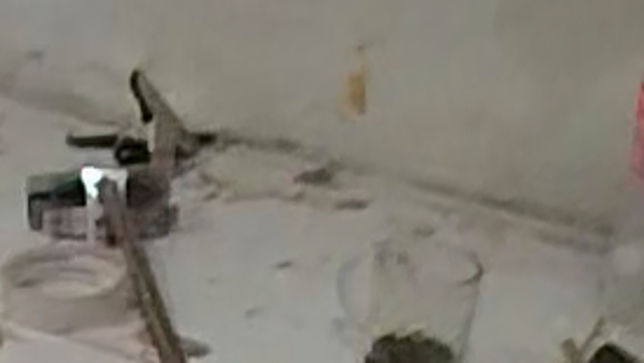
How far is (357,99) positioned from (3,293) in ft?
1.363

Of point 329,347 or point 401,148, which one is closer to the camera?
point 329,347

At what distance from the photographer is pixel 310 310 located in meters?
0.947

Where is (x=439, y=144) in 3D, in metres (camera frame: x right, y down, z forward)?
(0.105, -0.034, 1.216)

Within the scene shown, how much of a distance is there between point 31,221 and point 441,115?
0.382 m

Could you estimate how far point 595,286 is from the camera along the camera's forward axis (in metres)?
0.979

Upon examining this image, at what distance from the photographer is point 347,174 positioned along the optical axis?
119.6cm

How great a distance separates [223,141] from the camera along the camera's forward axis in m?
1.215

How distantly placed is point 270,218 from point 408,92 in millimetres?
189

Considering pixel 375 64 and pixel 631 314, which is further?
pixel 375 64

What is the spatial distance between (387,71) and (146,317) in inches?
14.94

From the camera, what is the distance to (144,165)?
3.642 feet

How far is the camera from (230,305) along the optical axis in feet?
3.123

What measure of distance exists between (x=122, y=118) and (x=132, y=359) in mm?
453

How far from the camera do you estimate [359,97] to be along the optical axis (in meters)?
1.233

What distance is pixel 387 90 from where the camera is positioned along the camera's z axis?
1208 millimetres

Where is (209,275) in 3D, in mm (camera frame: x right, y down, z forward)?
(-83, 69, 1002)

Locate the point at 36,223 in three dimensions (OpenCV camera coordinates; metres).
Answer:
(-0.224, 0.033, 1.060)

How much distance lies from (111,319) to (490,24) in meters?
0.462

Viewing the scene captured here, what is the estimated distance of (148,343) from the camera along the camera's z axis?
2.947 ft

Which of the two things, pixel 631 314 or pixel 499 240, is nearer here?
pixel 631 314
